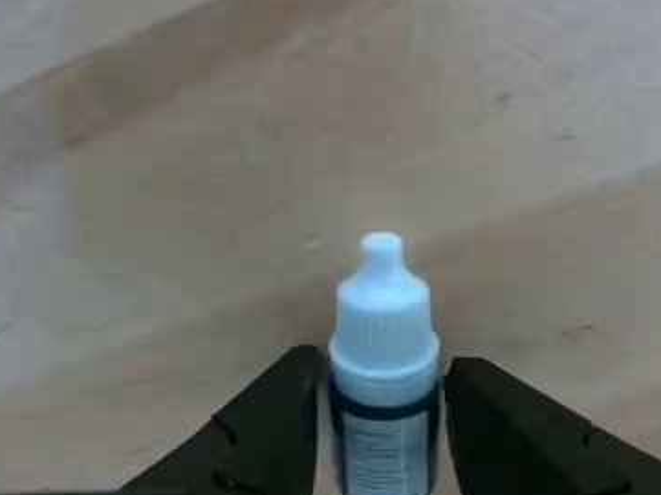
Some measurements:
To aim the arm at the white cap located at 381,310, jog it zero centimetres to the left and two centimetres up.
